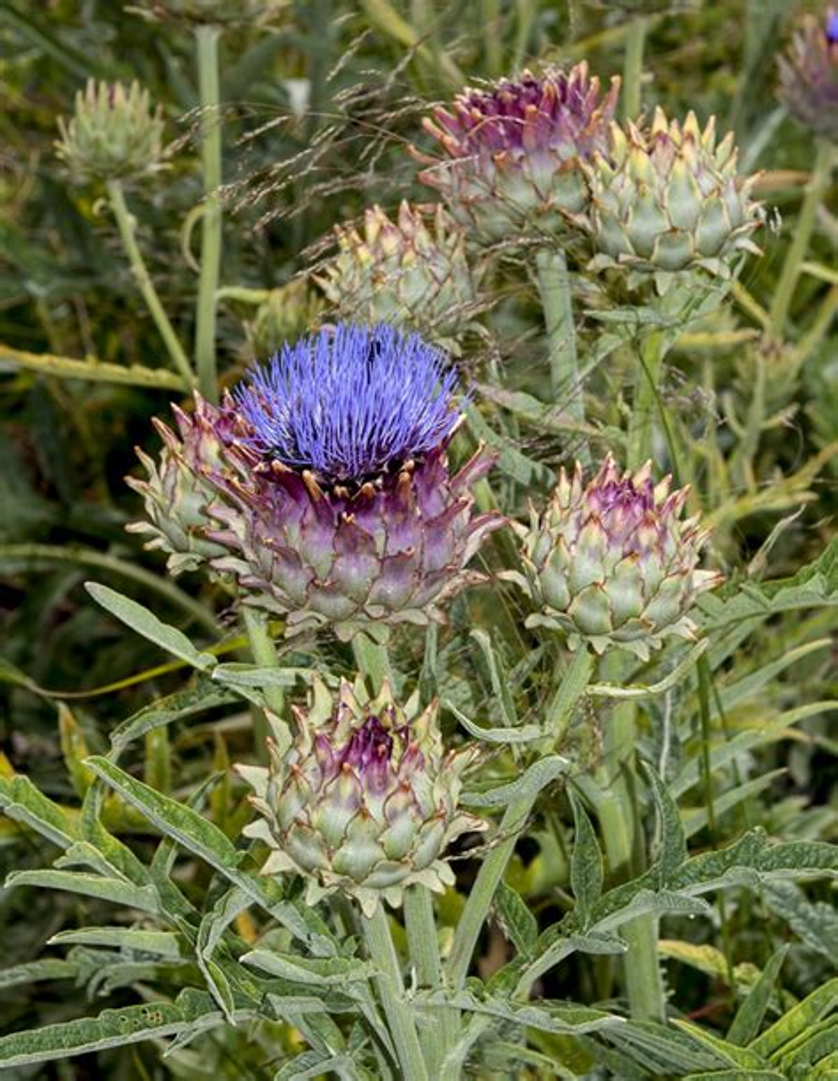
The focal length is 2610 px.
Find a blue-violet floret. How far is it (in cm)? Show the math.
Position in the image: (350, 402)
Edges: (241, 413), (455, 388)
Size in pixels = sqrt((455 - 241)**2 + (413 - 388)**2) = 215 px
Physical size ~ 5.0 cm
Depth = focal length * physical size / size in pixels = 2610 * 5.0 / 215 = 60.7 cm
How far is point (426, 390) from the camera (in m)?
0.61
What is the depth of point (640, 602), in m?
0.59
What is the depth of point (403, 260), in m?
0.68
